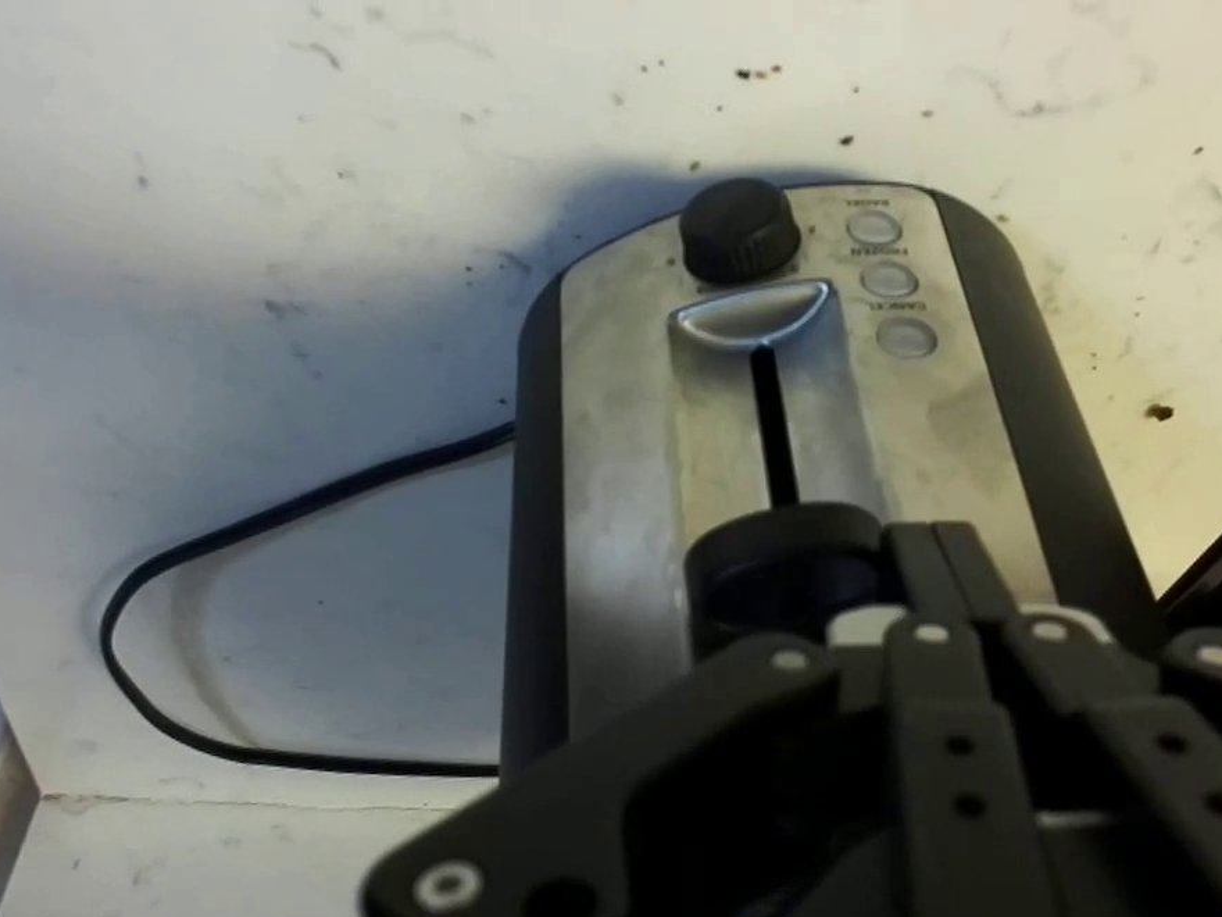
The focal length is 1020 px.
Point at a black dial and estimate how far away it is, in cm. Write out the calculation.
Pixel: (742, 231)
Opposite edges: (682, 242), (795, 220)
Size in pixels = √((795 - 682)² + (242 - 220)²) = 115 px
Physical size ≈ 2.7 cm
Distance from the camera = focal length × physical size / size in pixels = 1020 × 2.7 / 115 = 23.9 cm
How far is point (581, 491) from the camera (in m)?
0.217
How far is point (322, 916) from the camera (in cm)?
47.7
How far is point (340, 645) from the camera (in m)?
0.413
